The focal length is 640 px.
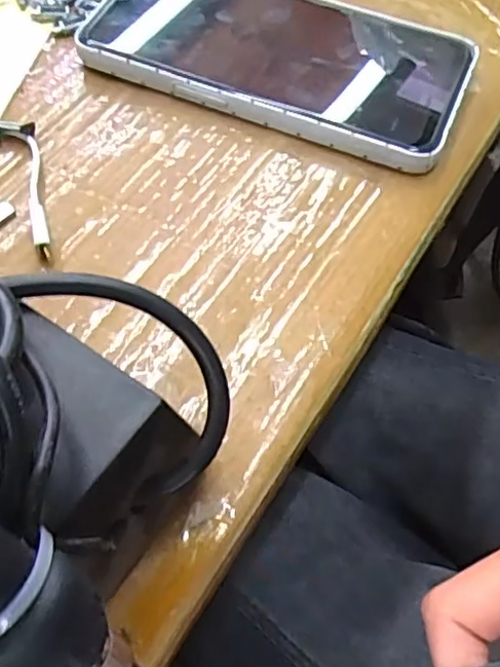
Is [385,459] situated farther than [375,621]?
Yes

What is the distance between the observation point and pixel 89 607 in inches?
4.72

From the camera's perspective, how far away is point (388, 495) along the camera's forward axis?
0.391m

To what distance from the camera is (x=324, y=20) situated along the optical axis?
0.962ft

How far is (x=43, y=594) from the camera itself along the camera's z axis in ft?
0.372

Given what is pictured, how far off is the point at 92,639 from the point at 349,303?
14.8cm

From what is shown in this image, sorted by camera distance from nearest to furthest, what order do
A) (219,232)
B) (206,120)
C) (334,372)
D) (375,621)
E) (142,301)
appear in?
1. (142,301)
2. (334,372)
3. (219,232)
4. (206,120)
5. (375,621)

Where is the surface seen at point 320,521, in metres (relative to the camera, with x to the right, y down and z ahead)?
(0.039, 0.104, 0.352)

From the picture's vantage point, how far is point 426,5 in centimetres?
31.9

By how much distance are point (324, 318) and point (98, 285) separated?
0.094 meters

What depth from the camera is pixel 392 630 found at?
1.079 feet

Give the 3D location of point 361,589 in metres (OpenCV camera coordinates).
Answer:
(0.058, 0.134, 0.333)

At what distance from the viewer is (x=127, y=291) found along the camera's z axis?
0.544 ft

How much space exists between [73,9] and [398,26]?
15.3cm

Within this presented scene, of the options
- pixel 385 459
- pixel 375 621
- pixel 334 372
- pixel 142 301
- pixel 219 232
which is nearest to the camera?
pixel 142 301

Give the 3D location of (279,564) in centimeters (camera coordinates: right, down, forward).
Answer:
(1.5, 11.9, 32.6)

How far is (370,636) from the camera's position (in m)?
0.326

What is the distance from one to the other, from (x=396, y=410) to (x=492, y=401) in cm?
5.9

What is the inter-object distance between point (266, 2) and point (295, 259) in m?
0.138

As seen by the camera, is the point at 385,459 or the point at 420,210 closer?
the point at 420,210

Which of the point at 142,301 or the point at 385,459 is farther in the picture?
the point at 385,459

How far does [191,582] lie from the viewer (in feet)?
0.601

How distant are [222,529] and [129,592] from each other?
0.105 ft
